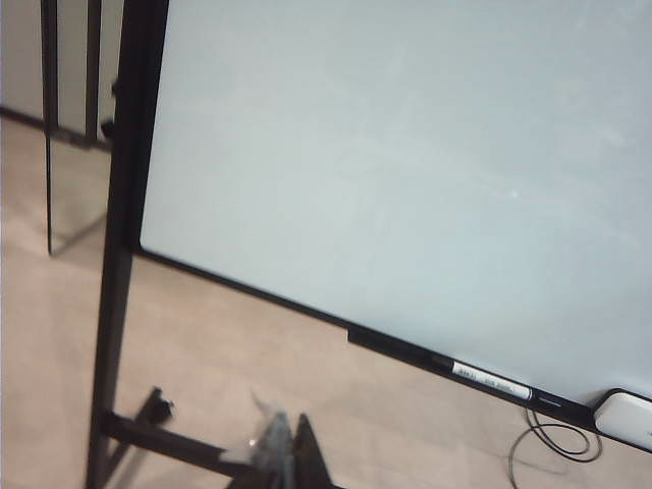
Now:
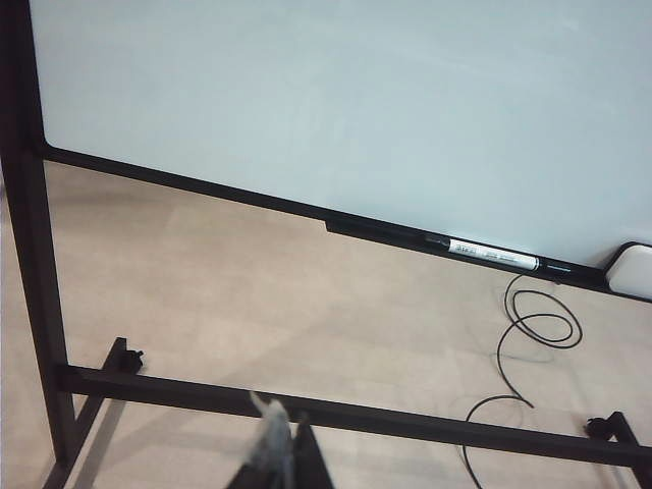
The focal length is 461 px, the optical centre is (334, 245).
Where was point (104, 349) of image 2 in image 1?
[141, 396]
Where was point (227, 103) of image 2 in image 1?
[282, 234]
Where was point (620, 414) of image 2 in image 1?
out of view
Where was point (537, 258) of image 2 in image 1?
[531, 389]
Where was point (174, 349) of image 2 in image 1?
[201, 405]
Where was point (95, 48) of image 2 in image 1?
[191, 185]
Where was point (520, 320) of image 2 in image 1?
[538, 426]
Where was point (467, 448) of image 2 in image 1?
out of view
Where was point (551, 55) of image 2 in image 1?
[545, 233]
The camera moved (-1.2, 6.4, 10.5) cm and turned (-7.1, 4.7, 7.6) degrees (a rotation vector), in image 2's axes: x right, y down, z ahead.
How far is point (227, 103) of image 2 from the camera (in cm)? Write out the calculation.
Same point in image 1: (282, 234)
Lens distortion: small
Without the rotation = (282, 234) rotated by (7.1, -4.7, -7.6) degrees = (238, 186)
Parallax in y = 186 - 103 = 83 px
Pixels from centre = 186 - 245 = -59 px
Depth = (focal length · move down - pixels from centre · move ahead) / parallax = (461 · 6.4 - (-59) · 10.5) / 83 = (2950.4 - (-619.5)) / 83 = 3569.9 / 83 = 43.0 cm
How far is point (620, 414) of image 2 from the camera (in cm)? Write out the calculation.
Same point in image 1: out of view, so can't triangulate
Depth ≈ 118.2 cm
